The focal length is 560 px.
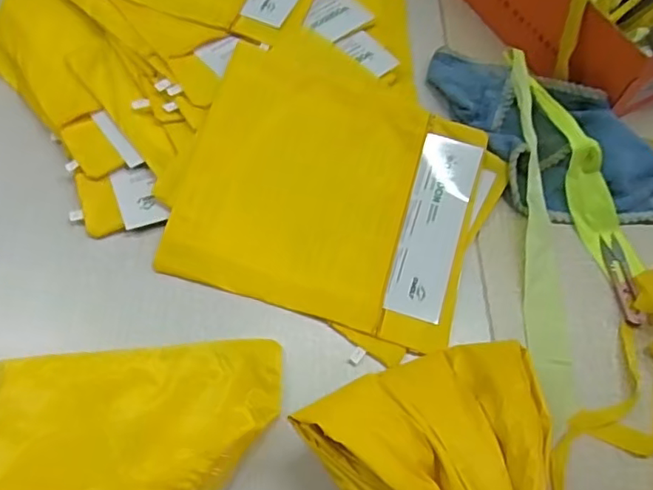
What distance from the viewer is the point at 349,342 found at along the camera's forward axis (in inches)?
21.16

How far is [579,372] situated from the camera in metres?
0.549

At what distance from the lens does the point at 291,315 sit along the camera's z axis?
550mm

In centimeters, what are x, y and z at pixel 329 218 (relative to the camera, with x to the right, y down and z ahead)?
(0.2, -2.6, 59.9)

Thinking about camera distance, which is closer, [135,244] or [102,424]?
[102,424]

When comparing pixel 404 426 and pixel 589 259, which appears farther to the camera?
pixel 589 259

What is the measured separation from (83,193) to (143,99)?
121mm

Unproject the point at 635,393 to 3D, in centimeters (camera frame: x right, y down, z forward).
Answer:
(29.5, 14.4, 54.3)

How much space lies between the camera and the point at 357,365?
53.1 cm

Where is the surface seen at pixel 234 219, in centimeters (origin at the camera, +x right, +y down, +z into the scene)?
(-9.7, -2.5, 58.5)

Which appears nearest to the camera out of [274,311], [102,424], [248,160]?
[102,424]

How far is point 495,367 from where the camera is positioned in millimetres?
470

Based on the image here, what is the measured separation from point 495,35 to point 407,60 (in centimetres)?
11.8

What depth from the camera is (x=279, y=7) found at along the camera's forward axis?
68.3 centimetres

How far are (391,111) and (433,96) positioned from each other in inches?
3.17

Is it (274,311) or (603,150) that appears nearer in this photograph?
(274,311)

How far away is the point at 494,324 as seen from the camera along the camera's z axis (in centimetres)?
56.5

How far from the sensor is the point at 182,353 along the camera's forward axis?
0.515 m

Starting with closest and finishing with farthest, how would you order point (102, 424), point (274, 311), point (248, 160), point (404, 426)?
point (404, 426) → point (102, 424) → point (274, 311) → point (248, 160)

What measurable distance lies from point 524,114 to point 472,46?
0.394 feet

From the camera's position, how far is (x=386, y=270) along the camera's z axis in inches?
22.62

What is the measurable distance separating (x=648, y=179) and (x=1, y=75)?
0.732 m

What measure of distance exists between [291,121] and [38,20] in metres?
0.331
